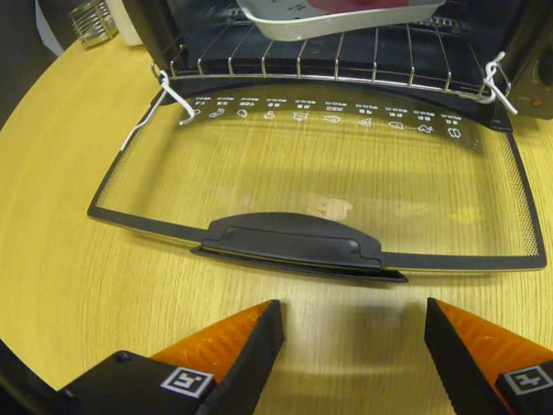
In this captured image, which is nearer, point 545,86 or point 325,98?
point 545,86

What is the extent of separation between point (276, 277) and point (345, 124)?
13.3 cm

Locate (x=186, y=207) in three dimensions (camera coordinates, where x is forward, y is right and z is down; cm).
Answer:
(19.7, -6.3, 0.1)

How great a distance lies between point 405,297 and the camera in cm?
14.5

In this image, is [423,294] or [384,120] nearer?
[423,294]

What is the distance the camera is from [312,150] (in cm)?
20.0

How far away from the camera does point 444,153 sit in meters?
0.17

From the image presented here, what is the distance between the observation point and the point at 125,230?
20.5 cm

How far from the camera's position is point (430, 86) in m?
0.16

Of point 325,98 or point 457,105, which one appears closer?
point 457,105

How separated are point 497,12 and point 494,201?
162mm

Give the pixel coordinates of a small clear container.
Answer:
(90, 19)

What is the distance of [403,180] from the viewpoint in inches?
6.78

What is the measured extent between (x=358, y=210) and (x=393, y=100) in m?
0.11

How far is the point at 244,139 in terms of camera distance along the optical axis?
0.22 meters

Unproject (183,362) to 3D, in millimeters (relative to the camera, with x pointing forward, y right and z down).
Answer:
(93, -41, 67)

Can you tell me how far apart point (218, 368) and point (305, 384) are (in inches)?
2.81

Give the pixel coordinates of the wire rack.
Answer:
[323, 58]

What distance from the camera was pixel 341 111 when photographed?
0.21 meters
